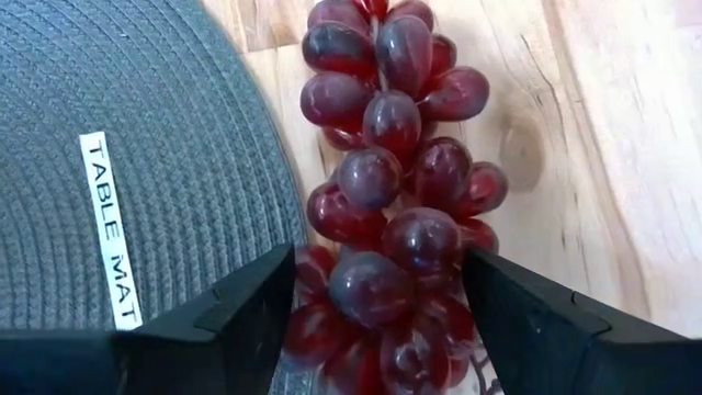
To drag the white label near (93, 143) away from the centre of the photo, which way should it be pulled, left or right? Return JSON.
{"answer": "left"}
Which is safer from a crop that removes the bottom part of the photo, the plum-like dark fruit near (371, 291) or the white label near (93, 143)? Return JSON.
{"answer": "the white label"}
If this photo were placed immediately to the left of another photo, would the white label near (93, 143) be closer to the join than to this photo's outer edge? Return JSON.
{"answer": "no"}
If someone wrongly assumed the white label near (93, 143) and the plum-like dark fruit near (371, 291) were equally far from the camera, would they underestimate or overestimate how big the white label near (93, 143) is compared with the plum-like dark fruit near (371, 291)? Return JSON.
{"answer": "underestimate"}
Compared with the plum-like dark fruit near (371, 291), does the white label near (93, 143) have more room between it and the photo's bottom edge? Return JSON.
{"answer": "yes"}
